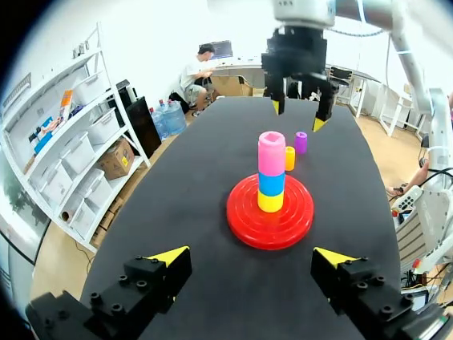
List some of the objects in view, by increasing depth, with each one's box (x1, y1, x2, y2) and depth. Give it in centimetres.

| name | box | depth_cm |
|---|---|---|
| pink cylinder block | [258, 132, 285, 176] | 20.8 |
| red round plate | [227, 174, 314, 250] | 28.4 |
| yellow cylinder block | [257, 191, 284, 212] | 28.6 |
| yellow cylinder block | [285, 147, 295, 171] | 37.7 |
| brown cardboard box | [99, 138, 135, 180] | 118.1 |
| brown cardboard box | [108, 196, 124, 214] | 121.8 |
| white shelf | [84, 156, 144, 244] | 122.9 |
| brown cardboard box | [211, 75, 253, 96] | 156.9 |
| computer monitor | [212, 41, 233, 59] | 216.1 |

